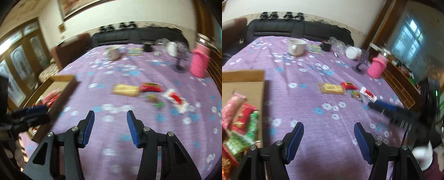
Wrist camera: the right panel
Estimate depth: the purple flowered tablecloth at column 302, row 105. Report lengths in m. 0.22 m
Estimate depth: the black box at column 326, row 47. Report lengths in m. 0.55 m
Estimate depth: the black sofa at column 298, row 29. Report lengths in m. 1.14 m
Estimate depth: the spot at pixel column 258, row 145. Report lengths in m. 0.10 m
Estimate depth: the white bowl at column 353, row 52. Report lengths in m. 0.57 m
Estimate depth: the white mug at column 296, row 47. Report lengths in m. 0.35 m
